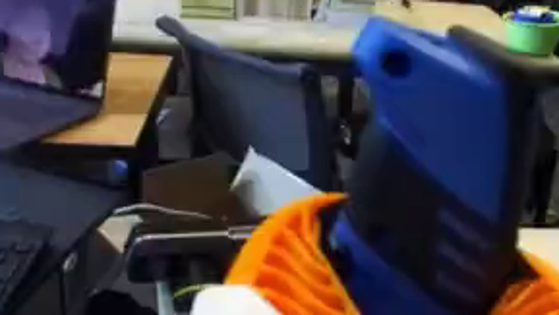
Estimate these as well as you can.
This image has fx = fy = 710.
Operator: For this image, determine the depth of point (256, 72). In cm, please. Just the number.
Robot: 141.2
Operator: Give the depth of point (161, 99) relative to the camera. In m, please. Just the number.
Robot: 1.750
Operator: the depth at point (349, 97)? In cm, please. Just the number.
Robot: 335.1
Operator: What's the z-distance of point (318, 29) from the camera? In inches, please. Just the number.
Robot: 94.6
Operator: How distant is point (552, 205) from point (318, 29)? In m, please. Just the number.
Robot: 1.378
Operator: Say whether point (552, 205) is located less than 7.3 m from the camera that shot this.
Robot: Yes
